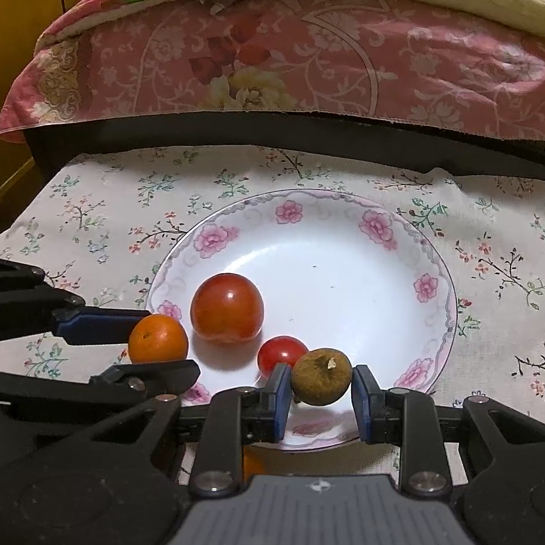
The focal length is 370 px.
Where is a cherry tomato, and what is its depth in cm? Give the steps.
Pixel: (281, 353)
Edge pixels: (257, 362), (303, 343)
Apparent size = √((303 − 257)² + (362 − 343)²) = 50 px
Physical size ≈ 2.6 cm
Depth = focal length × physical size ÷ apparent size = 370 × 2.6 ÷ 50 = 19.2 cm
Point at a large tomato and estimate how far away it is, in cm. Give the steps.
Pixel: (227, 308)
Edge pixels: (190, 309), (264, 309)
Apparent size = 264 − 190 = 74 px
Physical size ≈ 4.2 cm
Depth = focal length × physical size ÷ apparent size = 370 × 4.2 ÷ 74 = 21.0 cm
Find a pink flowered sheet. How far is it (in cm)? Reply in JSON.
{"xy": [317, 56], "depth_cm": 26.9}
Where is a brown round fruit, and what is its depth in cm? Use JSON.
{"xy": [321, 377], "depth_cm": 13.3}
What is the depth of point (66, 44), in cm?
28.3
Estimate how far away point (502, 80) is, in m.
0.239
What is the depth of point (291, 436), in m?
0.163
